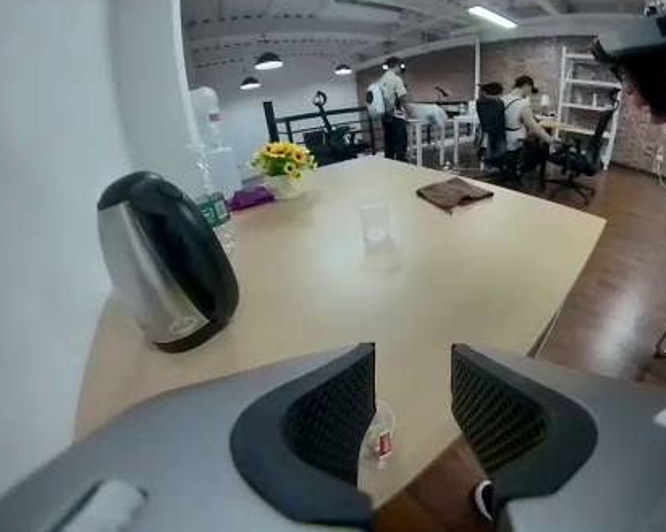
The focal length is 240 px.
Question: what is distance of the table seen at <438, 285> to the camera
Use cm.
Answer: 32.6

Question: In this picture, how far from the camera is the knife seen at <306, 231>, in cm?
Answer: Not in frame.

